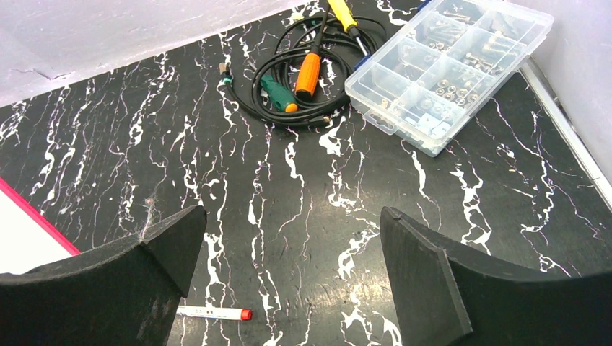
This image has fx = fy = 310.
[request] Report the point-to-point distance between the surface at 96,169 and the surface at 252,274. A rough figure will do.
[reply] 13 inches
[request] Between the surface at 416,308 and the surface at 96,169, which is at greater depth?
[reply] the surface at 96,169
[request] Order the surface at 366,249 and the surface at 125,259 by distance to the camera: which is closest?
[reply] the surface at 125,259
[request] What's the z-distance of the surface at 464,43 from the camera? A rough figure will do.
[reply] 15 inches
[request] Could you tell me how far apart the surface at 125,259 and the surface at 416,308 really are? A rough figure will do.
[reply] 3 inches
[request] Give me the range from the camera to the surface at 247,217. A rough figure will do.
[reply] 15 inches
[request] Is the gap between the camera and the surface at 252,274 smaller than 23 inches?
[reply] yep
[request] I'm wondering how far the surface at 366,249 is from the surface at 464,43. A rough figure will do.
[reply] 11 inches
